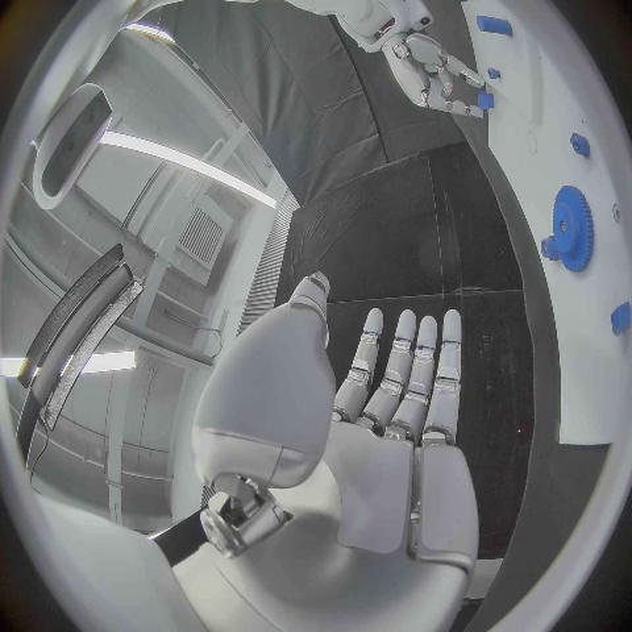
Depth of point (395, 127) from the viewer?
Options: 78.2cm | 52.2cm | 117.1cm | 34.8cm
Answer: 78.2cm
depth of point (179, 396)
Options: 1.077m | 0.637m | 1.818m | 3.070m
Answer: 1.818m
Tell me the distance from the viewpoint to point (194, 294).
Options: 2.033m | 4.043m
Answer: 2.033m
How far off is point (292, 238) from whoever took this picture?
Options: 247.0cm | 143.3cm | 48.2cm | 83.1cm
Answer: 143.3cm
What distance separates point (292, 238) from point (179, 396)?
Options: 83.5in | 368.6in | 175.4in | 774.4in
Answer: 83.5in
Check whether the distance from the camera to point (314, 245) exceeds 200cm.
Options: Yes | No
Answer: No
